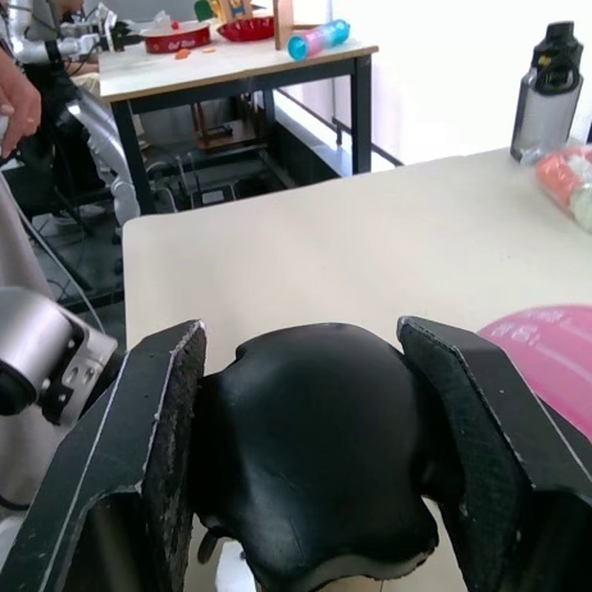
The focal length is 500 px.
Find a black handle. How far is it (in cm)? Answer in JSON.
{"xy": [312, 450], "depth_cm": 7.0}
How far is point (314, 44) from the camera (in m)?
1.510
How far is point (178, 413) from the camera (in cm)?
7.6
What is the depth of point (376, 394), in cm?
7.5
